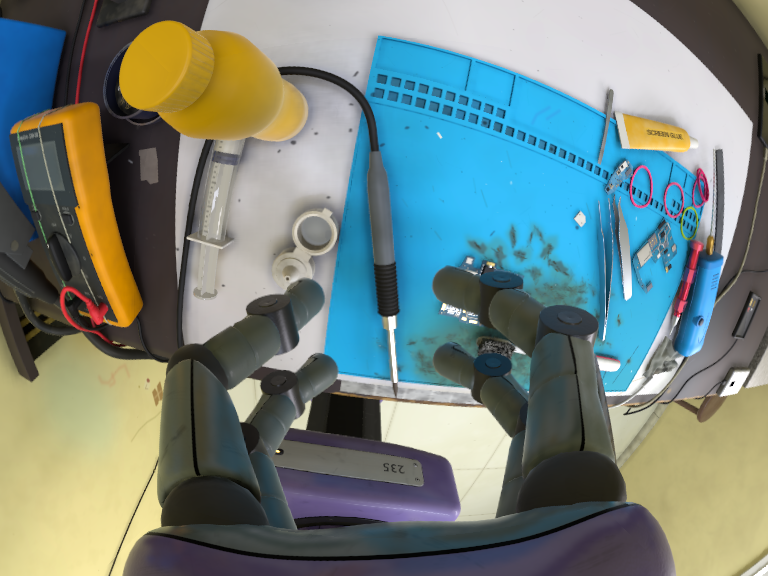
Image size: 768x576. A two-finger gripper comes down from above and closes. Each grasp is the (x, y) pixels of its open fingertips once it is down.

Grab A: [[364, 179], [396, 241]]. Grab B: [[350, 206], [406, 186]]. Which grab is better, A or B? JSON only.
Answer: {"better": "B", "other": "too_narrow"}

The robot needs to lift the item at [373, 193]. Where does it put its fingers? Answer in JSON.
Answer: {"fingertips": [[354, 250], [410, 234]]}

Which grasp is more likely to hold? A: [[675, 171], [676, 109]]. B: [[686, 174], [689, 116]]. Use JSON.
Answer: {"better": "A", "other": "off_balance"}

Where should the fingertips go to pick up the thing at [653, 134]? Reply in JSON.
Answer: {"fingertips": [[655, 109], [659, 162]]}

